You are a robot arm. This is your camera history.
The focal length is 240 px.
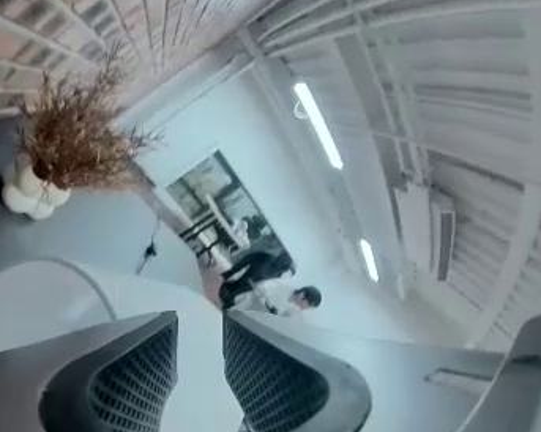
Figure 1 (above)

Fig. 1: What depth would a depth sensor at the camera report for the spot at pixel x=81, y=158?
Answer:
About 9.1 inches.
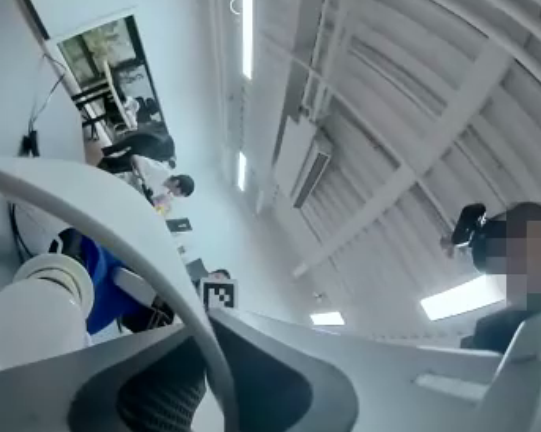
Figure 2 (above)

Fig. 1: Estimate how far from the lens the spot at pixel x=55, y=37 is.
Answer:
About 8.3 inches.
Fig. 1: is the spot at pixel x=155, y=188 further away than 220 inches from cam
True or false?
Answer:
False.
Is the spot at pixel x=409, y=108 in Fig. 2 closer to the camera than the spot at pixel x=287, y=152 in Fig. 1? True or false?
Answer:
True.
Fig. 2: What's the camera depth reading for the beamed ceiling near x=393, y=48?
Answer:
About 68.7 inches.
